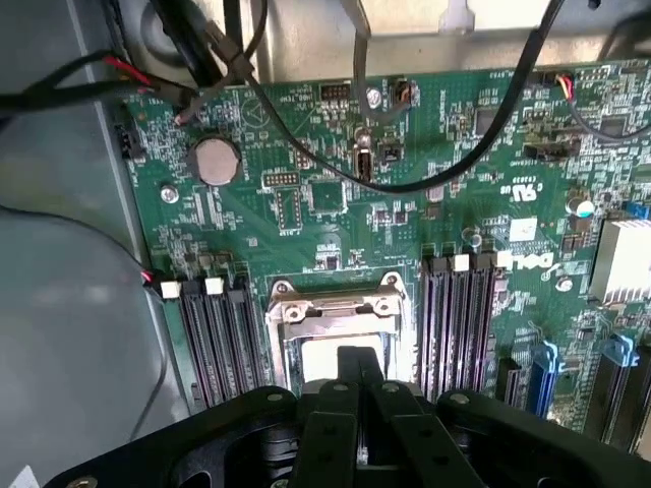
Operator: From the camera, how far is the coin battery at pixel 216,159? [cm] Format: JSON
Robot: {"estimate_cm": 17.5}
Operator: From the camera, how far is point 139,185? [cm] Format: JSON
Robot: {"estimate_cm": 18.3}
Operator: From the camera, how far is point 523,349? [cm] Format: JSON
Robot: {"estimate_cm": 22.9}
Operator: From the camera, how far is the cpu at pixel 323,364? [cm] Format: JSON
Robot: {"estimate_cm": 21.7}
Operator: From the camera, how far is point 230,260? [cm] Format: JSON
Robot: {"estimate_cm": 20.0}
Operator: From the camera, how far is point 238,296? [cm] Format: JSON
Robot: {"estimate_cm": 18.5}
